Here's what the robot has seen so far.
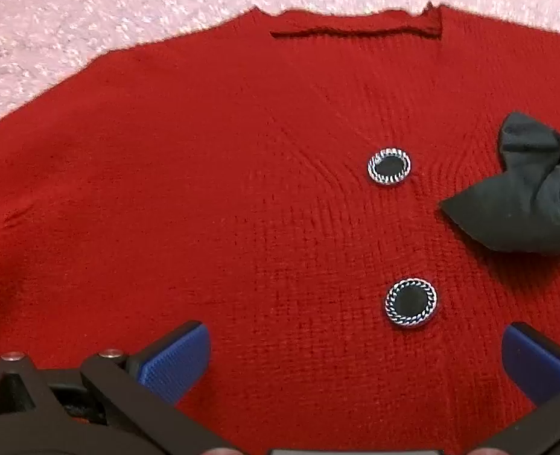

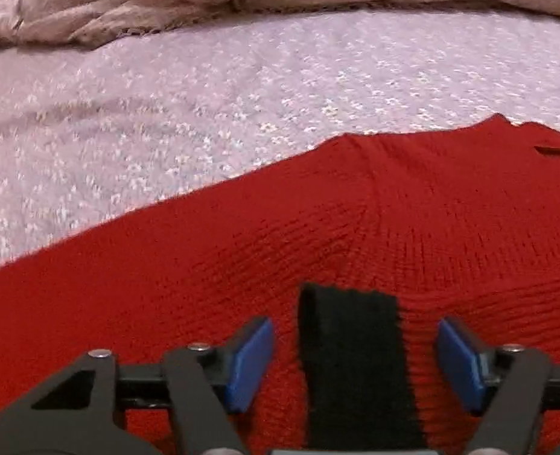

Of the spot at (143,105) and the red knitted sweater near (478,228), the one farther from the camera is the spot at (143,105).
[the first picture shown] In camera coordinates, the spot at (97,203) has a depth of 21.8 cm.
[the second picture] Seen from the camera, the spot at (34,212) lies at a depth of 24.8 cm.
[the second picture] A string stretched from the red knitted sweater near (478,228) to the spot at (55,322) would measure 19.3 cm.
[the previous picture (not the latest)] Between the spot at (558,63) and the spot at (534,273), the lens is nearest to the spot at (534,273).
